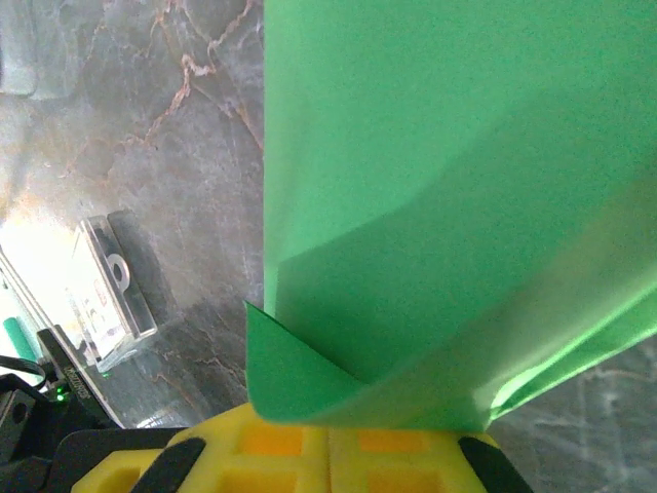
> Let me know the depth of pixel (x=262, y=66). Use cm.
7.9 centimetres
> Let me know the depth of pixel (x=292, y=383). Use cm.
7.9 centimetres
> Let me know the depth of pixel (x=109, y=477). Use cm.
10.9 centimetres
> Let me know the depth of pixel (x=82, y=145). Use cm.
16.6 centimetres
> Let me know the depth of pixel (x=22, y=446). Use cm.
12.7 centimetres
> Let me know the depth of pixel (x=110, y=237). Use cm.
16.9 centimetres
